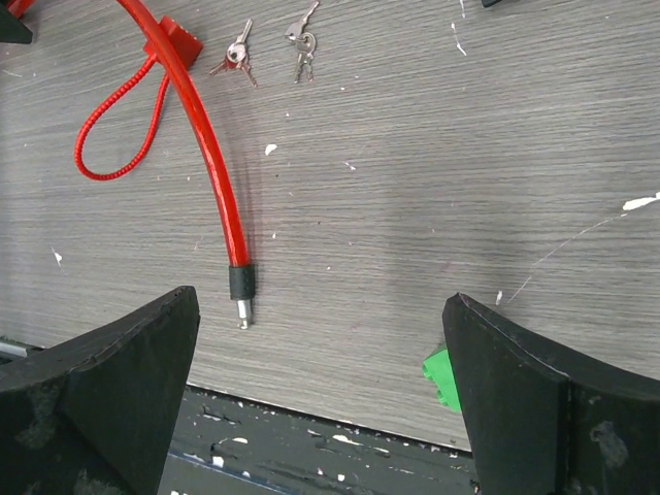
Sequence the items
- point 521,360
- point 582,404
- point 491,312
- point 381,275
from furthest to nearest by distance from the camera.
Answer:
point 381,275 > point 491,312 > point 521,360 > point 582,404

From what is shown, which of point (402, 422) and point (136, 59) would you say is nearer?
point (402, 422)

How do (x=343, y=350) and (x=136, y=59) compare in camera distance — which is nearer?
(x=343, y=350)

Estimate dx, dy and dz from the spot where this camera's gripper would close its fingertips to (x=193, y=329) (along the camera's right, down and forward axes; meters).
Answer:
(-0.041, 0.009, -0.006)

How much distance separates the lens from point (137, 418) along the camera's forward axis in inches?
3.98

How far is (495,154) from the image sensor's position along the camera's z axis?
9.90 inches

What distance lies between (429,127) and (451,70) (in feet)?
0.11

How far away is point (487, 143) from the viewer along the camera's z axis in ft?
0.83

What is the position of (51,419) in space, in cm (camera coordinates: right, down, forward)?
(-4.4, 2.7, 7.0)

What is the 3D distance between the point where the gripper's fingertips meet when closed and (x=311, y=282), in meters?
0.16

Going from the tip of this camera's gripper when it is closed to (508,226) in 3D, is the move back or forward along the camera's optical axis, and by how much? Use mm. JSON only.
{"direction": "forward", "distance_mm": 101}

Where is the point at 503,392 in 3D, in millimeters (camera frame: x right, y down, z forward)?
(39, 32, 99)

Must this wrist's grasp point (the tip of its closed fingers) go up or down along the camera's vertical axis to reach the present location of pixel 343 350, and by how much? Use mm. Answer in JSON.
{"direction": "down", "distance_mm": 53}

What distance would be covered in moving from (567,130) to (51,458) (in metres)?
0.26

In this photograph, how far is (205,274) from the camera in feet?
1.18

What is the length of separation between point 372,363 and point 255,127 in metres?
0.19

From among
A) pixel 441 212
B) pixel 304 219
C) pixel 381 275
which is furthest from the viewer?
pixel 304 219

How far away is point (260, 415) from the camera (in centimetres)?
34.1

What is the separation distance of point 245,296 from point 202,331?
0.06 m

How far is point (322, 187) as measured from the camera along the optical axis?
0.30 meters

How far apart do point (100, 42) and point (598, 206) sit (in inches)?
16.60

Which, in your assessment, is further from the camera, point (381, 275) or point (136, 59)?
point (136, 59)

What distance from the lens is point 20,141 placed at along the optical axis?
1.542 feet

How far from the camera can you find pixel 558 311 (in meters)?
0.24

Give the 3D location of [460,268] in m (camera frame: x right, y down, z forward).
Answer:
(0.078, 0.013, 0.265)

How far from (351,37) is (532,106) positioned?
0.402ft

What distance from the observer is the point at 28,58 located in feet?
1.49
